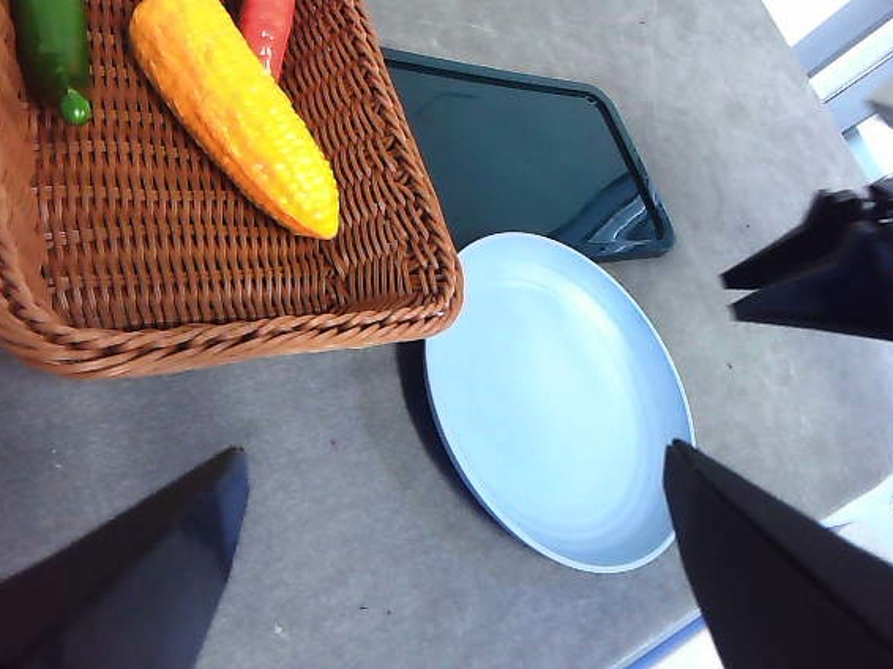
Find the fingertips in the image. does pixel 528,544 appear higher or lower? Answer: lower
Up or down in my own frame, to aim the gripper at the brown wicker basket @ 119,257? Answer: down
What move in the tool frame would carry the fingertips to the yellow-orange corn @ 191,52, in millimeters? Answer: left: 122 mm, up: 58 mm, forward: 238 mm
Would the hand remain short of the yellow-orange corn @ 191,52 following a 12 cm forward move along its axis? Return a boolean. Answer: true
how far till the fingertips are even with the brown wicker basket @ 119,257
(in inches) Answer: approximately 7 in
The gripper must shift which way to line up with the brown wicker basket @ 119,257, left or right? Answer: left
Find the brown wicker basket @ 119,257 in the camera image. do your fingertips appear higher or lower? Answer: lower
